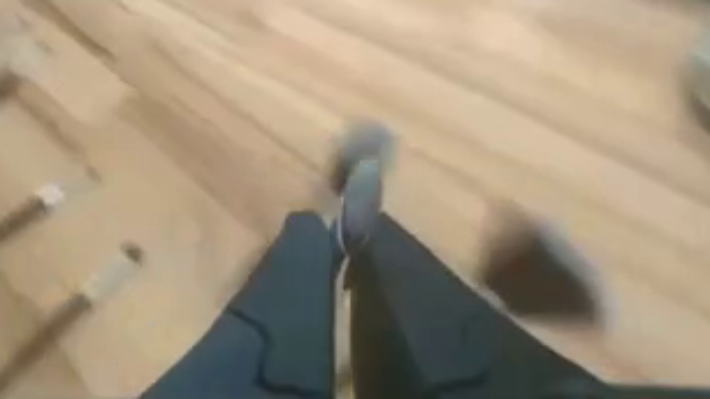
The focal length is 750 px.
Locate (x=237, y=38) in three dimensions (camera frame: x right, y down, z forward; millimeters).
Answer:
(-80, -110, 503)

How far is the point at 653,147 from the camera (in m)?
0.383

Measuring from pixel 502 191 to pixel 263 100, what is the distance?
159mm

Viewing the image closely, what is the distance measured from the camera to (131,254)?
40.1cm

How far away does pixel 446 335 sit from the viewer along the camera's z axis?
7.3cm

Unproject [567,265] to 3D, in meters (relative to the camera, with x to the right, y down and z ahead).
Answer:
(0.092, 0.028, 0.352)

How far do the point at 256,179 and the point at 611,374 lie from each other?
0.200 meters

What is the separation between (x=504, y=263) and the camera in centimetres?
35.7

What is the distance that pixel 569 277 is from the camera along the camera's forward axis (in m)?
0.348

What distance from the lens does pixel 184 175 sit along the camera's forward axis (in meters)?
0.430

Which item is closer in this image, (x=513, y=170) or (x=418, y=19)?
(x=513, y=170)

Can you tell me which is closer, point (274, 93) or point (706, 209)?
point (706, 209)

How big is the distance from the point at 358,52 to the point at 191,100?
11.0cm

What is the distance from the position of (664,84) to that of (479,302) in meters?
0.365

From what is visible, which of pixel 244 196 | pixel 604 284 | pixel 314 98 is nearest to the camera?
pixel 604 284

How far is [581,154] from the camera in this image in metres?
0.389

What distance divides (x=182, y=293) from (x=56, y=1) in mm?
333

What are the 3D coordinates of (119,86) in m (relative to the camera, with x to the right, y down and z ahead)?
(-0.161, -0.076, 0.495)

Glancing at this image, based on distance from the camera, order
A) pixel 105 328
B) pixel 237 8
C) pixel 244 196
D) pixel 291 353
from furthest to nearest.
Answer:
pixel 237 8 → pixel 244 196 → pixel 105 328 → pixel 291 353

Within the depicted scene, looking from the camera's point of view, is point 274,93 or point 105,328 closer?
point 105,328

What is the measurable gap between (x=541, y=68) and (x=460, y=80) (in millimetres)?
45

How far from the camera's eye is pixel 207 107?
1.520 feet

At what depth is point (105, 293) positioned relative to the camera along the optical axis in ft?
1.268
